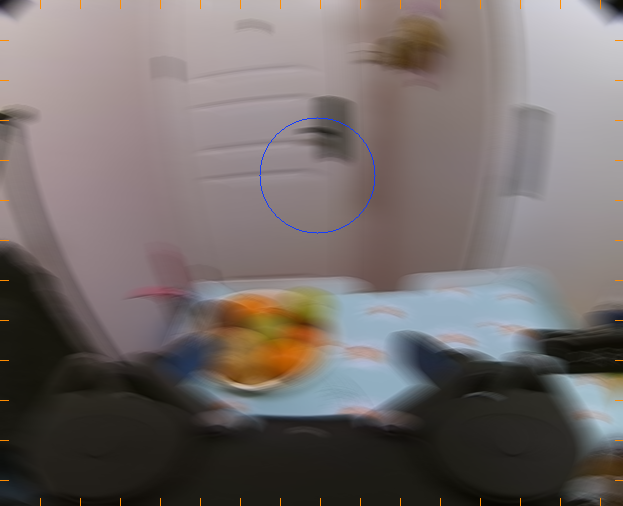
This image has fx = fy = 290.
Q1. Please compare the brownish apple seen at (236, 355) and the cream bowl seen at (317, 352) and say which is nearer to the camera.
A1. the brownish apple

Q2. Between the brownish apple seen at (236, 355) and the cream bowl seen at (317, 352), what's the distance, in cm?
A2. 11.9 cm

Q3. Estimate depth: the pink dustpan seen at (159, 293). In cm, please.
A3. 61.9 cm

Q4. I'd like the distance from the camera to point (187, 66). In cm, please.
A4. 95.9 cm

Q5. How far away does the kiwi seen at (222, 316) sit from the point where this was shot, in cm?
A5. 38.7 cm

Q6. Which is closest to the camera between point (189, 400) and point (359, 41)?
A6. point (189, 400)

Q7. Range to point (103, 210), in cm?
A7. 75.1 cm

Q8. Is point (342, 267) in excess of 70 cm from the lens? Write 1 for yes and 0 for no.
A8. 1

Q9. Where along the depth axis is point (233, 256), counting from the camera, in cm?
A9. 147.7 cm

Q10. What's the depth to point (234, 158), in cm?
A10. 120.7 cm

